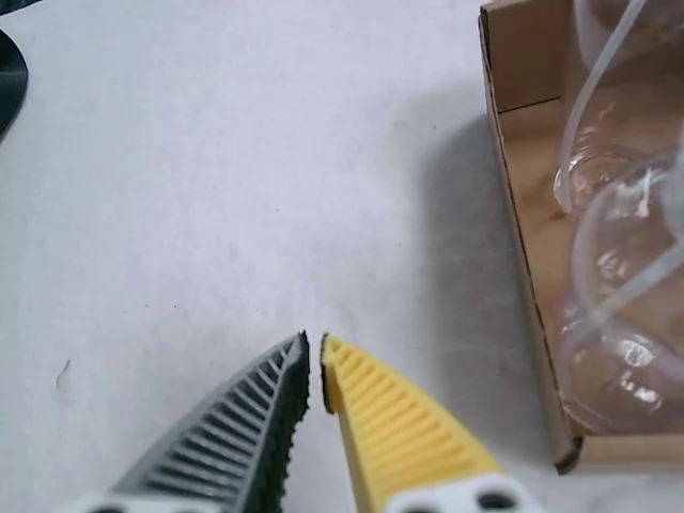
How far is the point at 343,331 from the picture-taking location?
19.1 cm

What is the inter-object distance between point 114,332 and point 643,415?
211 mm

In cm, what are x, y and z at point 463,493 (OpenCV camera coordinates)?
(1.9, 3.7, 7.6)

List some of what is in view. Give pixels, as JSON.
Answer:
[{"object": "box wall", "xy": [524, 235]}]

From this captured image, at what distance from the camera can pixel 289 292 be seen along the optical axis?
0.207 m

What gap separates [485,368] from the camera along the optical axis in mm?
171

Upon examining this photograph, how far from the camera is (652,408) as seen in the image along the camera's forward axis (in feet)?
0.482

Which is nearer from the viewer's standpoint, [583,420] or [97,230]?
[583,420]

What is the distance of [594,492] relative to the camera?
0.146 m

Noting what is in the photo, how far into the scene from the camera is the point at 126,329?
0.221 m

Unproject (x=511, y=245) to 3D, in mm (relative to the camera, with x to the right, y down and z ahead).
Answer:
(65, -5, 188)

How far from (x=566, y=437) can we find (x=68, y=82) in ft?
1.161

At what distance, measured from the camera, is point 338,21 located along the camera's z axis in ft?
0.910

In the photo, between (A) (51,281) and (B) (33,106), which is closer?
(A) (51,281)

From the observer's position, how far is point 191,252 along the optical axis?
23.0 cm

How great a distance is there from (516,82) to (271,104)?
4.99 inches

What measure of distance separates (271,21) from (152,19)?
97 millimetres

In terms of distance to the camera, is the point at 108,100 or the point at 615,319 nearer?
the point at 615,319
